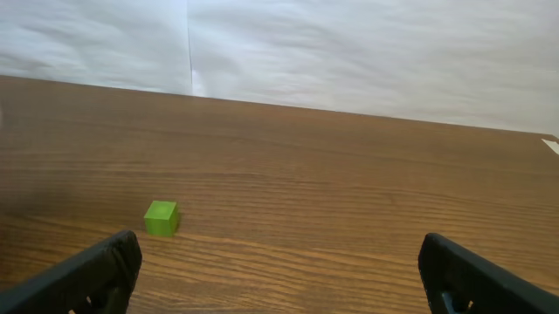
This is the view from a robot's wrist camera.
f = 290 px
<question>The green cube at pixel <162, 217> sideways from the fingers: how far?</question>
<answer>12.5 cm to the left</answer>
<question>Say the depth of the green cube at pixel <162, 217>.</question>
<answer>30.0 cm</answer>
